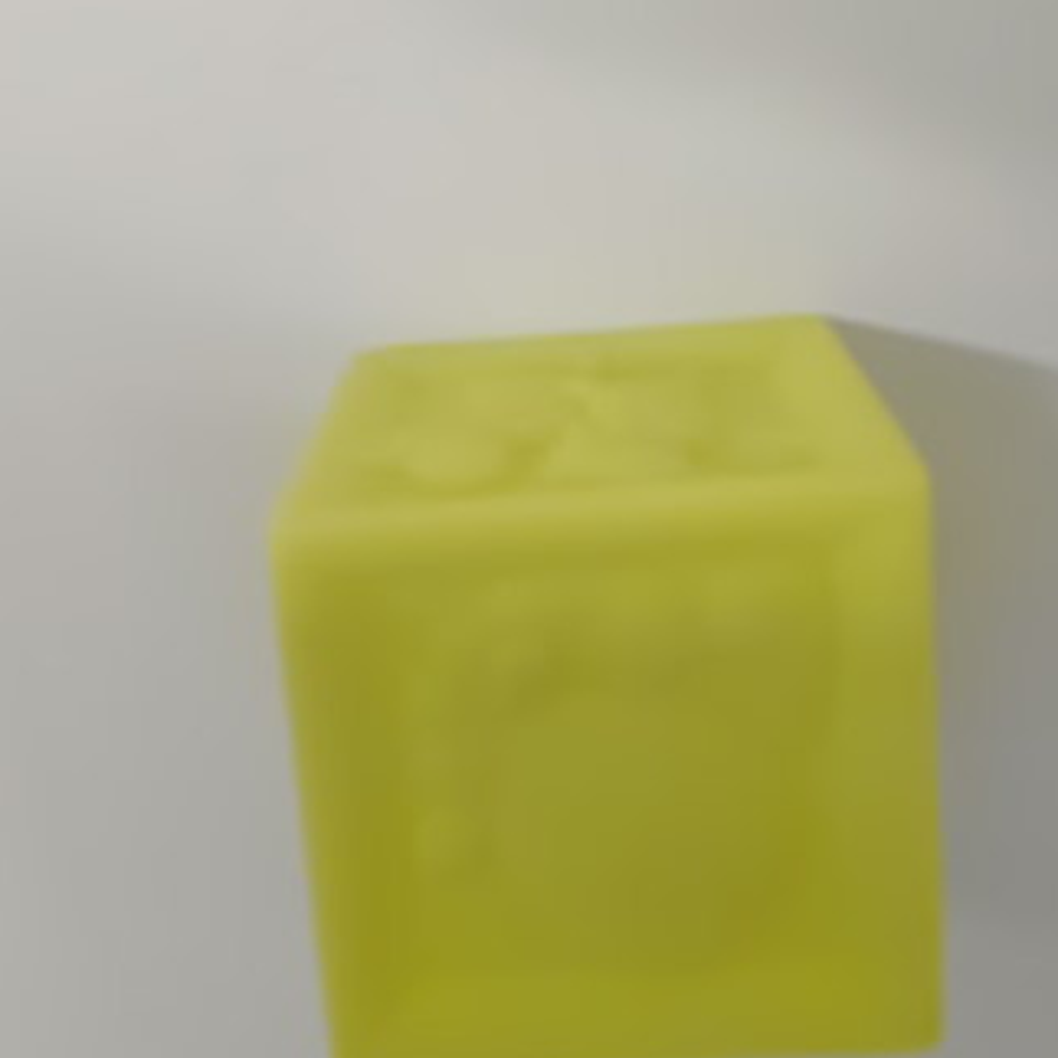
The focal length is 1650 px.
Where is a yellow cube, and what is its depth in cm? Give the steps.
Pixel: (604, 581)
Edges: (292, 711), (930, 681)
Size in pixels = √((930 − 292)² + (711 − 681)²) = 639 px
Real size ≈ 5.3 cm
Distance = focal length × real size ÷ size in pixels = 1650 × 5.3 ÷ 639 = 13.7 cm
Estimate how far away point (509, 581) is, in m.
0.135
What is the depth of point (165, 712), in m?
0.195
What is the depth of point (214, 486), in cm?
18.7
